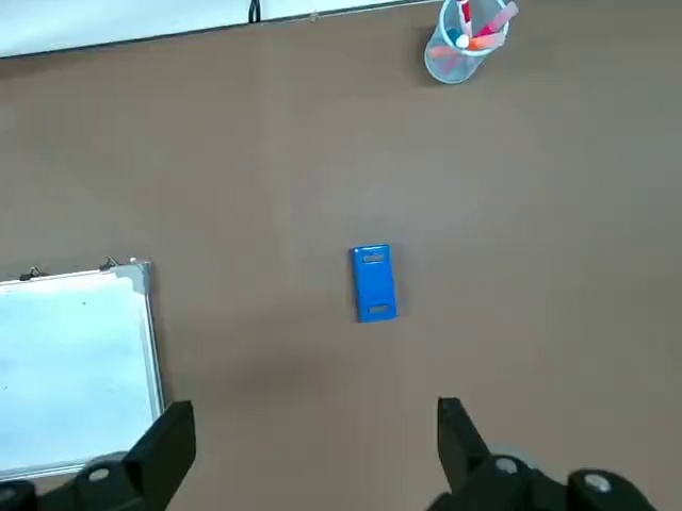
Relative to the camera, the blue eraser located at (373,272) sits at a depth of 590 mm.
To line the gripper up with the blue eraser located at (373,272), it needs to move 51 mm right.
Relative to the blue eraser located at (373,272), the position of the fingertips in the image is lower.
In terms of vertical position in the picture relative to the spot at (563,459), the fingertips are further up.
